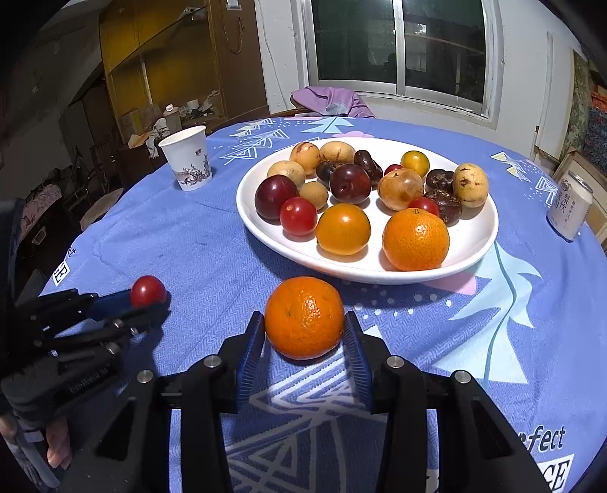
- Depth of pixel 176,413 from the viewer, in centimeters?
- Maybe 10.4 centimeters.
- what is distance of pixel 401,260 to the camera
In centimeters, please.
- I'd estimate 13.9 centimeters.
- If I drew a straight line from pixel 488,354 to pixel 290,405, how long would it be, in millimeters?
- It's about 133 millimeters.
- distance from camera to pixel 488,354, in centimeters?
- Looks like 11.1 centimeters.
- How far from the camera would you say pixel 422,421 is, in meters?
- Maybe 0.046 meters.
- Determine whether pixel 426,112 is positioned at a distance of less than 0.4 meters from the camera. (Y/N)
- N
